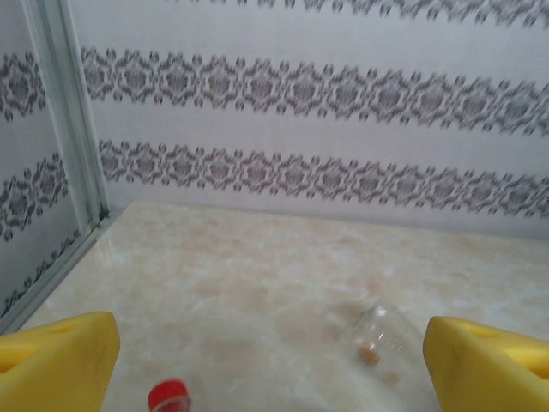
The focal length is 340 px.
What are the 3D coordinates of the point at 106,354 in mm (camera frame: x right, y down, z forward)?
(-43, 39, 89)

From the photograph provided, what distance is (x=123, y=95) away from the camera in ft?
1.60

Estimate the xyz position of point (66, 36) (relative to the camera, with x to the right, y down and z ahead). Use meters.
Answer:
(-0.269, -0.229, 0.444)

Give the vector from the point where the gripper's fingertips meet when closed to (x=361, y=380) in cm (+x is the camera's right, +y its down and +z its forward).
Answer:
(8.8, 12.9, 22.5)

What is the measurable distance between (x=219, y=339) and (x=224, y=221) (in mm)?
223

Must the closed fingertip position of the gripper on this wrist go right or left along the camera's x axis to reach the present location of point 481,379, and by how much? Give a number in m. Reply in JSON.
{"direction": "right", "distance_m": 0.044}

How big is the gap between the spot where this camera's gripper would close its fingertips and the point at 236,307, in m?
0.31

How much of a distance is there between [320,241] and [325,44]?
0.899ft

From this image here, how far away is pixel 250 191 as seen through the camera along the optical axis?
1.823 ft

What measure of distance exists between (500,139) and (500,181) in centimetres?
7.0

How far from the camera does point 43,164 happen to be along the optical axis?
1.508ft

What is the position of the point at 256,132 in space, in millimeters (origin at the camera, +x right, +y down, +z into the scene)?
(-18, -114, 506)

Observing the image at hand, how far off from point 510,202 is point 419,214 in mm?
144

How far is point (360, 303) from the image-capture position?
0.41m

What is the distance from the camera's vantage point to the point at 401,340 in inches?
14.29

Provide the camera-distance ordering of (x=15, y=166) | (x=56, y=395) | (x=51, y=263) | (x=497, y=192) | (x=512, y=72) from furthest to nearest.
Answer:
(x=497, y=192) > (x=51, y=263) > (x=512, y=72) > (x=15, y=166) > (x=56, y=395)

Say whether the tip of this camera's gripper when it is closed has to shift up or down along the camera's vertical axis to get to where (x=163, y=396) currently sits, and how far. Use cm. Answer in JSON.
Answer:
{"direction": "down", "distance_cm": 10.7}

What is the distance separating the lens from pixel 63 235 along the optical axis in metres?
0.52

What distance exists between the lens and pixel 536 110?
1.531 ft

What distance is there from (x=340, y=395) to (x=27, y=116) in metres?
0.48

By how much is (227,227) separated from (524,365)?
47.4 cm

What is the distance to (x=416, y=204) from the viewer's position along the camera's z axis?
0.55 metres

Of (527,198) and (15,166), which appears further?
(527,198)

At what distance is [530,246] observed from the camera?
0.53 meters

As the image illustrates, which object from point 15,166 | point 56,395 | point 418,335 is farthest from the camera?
point 15,166

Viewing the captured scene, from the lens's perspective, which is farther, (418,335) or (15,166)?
(15,166)

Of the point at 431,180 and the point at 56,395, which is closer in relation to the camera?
the point at 56,395
